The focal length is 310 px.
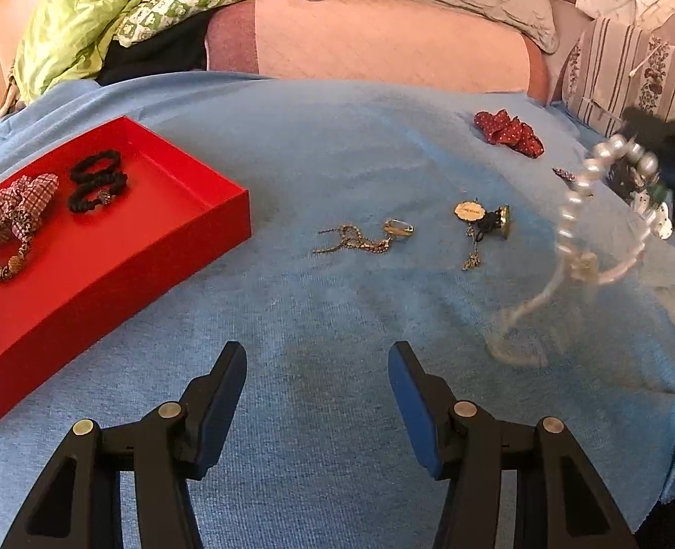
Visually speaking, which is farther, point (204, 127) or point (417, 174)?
point (204, 127)

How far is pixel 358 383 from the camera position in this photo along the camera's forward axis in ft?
0.446

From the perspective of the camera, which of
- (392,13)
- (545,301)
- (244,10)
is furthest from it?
(392,13)

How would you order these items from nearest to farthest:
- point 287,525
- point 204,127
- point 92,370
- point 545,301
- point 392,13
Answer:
point 287,525
point 92,370
point 545,301
point 204,127
point 392,13

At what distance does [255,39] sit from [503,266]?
21.88 inches

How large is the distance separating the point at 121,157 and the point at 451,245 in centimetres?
31.9

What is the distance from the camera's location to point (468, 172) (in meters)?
0.280

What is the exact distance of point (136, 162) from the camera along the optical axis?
24.6cm

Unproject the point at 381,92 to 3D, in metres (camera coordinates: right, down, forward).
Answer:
(0.074, -0.286, 0.430)

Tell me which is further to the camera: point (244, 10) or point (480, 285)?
point (244, 10)

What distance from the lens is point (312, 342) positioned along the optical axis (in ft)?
0.490

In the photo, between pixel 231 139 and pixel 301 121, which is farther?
pixel 301 121

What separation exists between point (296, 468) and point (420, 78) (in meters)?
0.666

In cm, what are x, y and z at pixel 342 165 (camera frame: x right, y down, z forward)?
(0.5, -9.7, 26.6)

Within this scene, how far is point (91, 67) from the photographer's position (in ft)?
1.220

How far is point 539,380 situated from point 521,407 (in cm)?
2.2

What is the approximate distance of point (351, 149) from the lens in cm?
28.6

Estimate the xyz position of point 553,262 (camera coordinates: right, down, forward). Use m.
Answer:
(0.172, -0.008, 0.205)

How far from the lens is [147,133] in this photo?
229 millimetres

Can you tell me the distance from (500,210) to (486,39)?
1.944ft

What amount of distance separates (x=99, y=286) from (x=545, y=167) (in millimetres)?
465

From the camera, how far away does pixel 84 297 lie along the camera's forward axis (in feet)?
0.371

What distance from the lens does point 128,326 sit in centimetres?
14.1
